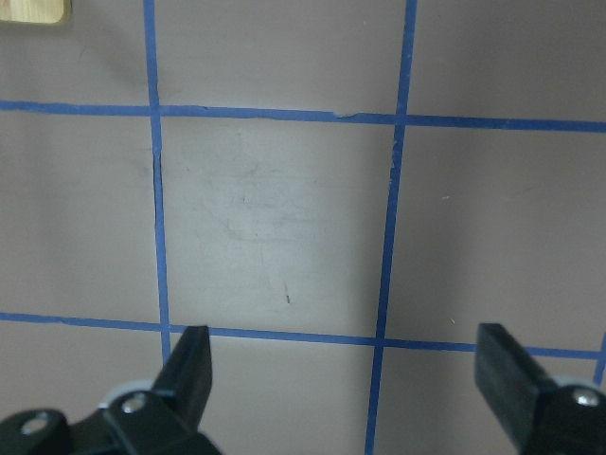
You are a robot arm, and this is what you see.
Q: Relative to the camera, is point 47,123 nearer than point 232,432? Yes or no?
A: yes
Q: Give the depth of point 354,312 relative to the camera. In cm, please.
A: 47.8cm
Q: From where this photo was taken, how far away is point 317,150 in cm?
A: 43.6cm
